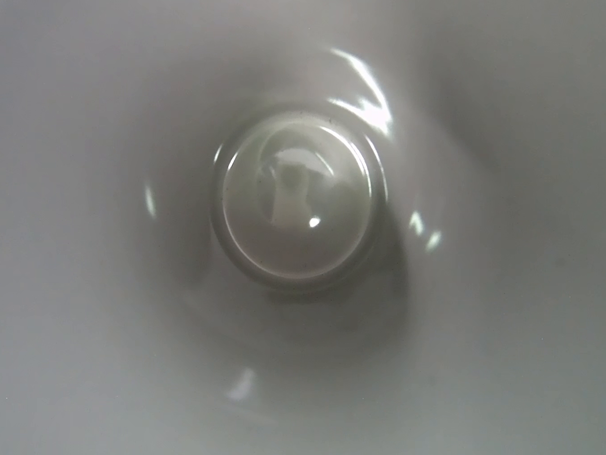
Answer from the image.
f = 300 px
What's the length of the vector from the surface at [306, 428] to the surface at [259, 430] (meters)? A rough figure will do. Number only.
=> 0.04
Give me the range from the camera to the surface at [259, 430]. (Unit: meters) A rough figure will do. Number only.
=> 0.11
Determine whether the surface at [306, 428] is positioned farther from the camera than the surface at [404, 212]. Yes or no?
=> no
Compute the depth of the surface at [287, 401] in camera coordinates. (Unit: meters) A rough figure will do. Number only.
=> 0.08
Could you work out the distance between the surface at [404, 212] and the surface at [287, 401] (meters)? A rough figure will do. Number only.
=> 0.09
